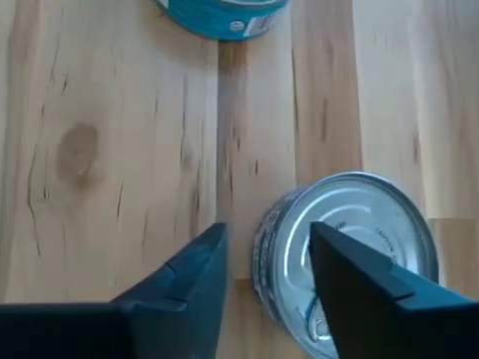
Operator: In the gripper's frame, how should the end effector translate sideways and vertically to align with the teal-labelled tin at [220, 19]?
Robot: Left: 2.2 cm, then up: 7.4 cm.
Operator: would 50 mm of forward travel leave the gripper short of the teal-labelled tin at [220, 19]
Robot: Yes.
